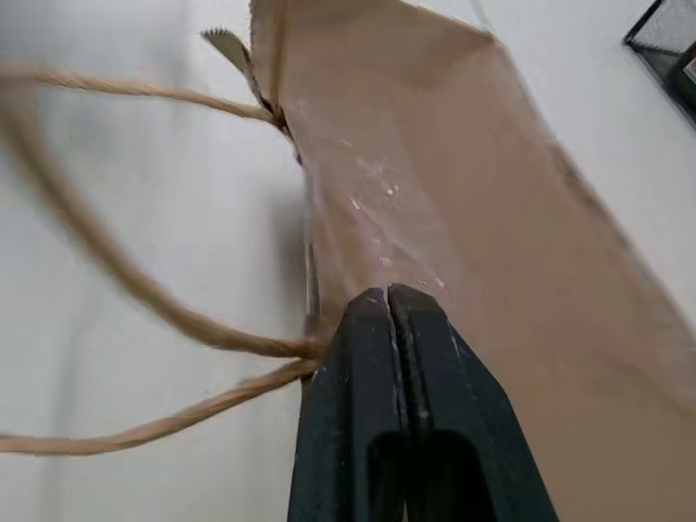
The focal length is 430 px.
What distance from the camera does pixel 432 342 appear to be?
2.77 inches

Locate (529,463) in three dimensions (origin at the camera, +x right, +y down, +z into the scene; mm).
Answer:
(25, 27, 57)

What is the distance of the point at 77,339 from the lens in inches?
6.38

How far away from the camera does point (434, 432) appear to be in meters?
0.06

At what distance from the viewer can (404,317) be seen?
2.98 inches

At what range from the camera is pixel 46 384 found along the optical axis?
0.15m

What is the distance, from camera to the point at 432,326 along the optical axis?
2.91 inches

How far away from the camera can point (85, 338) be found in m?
0.16

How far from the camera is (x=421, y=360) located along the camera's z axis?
66 millimetres

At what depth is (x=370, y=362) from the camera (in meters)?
0.07
